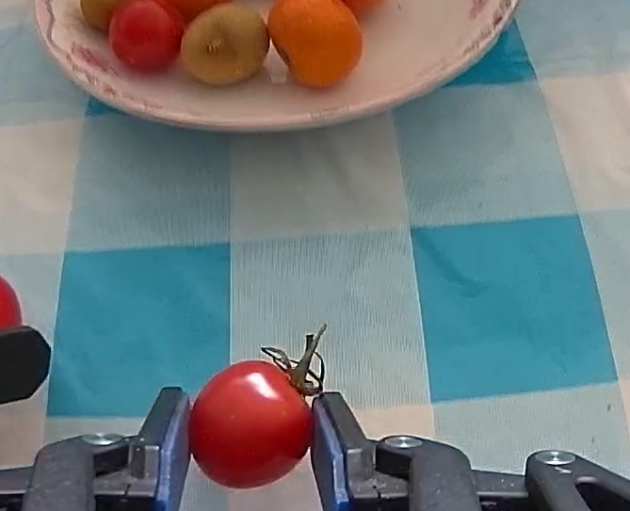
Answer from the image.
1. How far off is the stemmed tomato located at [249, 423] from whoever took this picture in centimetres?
Close to 12.8 cm.
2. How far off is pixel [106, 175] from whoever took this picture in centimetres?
Close to 23.3 cm.
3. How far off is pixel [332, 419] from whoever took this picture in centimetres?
Close to 12.2 cm.
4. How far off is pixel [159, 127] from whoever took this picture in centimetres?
Close to 24.2 cm.
